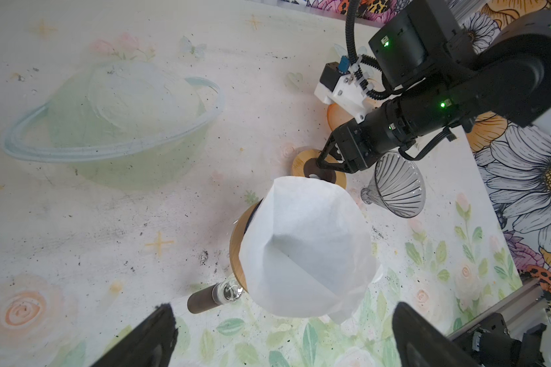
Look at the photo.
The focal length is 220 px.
- What gripper opening do I need for the white coffee filter at <305, 250>?
Options: 6.3 inches | 4.1 inches
- 4.1 inches
- How far away does the brown handle at <201, 301> sit from the point where this was shot?
Options: 9.5 inches | 14.1 inches | 20.8 inches | 6.5 inches
- 9.5 inches
